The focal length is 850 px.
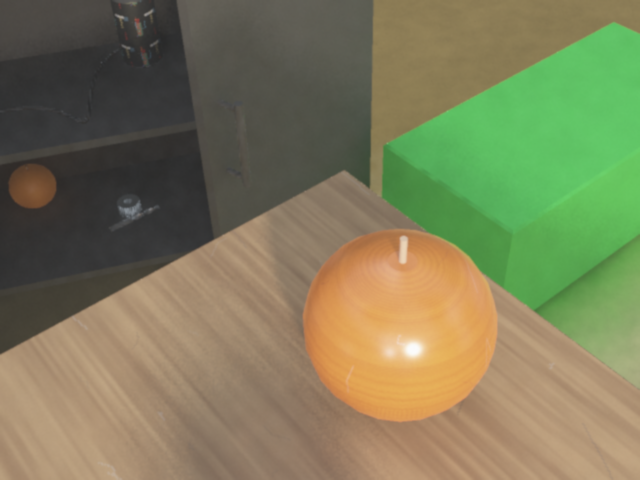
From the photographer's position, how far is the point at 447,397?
28.2 cm

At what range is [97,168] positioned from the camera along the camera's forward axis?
1.598 metres

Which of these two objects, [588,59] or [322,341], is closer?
[322,341]

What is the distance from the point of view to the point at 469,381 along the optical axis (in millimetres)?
284

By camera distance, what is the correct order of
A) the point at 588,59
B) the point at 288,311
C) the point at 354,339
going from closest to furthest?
the point at 354,339 → the point at 288,311 → the point at 588,59

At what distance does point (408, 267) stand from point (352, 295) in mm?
21

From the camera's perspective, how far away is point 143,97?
4.317ft

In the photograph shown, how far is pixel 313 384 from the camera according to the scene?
324mm

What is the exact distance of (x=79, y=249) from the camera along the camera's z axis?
1448 millimetres

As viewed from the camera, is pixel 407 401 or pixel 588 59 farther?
pixel 588 59

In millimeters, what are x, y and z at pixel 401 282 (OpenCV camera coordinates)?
(27, 14, 276)

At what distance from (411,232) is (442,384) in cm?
5.5

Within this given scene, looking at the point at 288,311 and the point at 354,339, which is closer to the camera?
the point at 354,339

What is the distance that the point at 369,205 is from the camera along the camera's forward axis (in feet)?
1.307

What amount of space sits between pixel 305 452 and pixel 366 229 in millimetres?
119

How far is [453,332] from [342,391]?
4.4cm

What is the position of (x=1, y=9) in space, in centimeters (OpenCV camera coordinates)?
(-50.6, -36.7, 134.7)

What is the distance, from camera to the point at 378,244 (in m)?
0.290

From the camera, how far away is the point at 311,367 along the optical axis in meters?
0.330

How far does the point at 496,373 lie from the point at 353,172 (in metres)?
1.046

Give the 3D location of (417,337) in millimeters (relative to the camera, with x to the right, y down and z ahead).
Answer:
(31, 31, 270)

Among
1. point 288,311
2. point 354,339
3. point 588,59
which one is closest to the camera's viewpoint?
point 354,339

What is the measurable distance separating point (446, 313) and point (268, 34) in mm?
804
